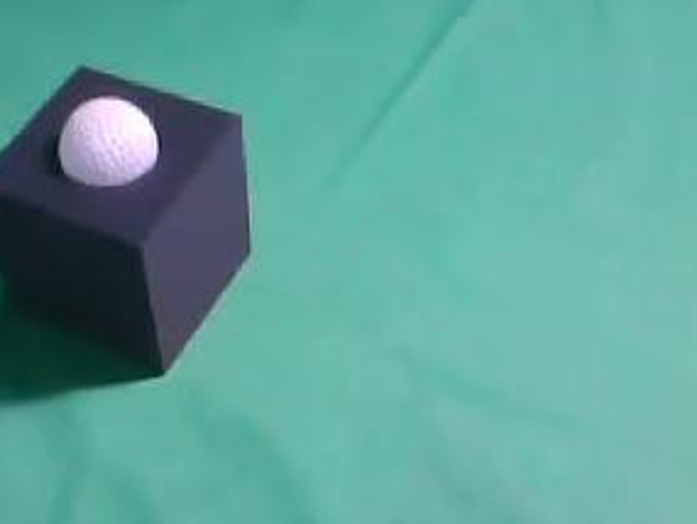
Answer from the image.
Can you see a ball? Return a boolean.

true

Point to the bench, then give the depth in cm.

not in this picture

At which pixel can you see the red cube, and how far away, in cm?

not visible

Tell me the distance between the camera and the cube at (167, 250).

about 46.7 centimetres

